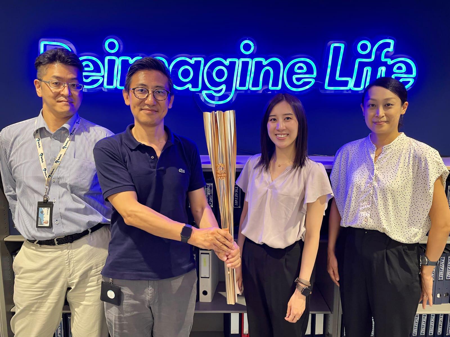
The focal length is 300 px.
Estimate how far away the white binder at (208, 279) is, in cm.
204.7
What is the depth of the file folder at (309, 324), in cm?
214.8
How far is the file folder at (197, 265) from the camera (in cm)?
205.9
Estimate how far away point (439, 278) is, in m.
2.057
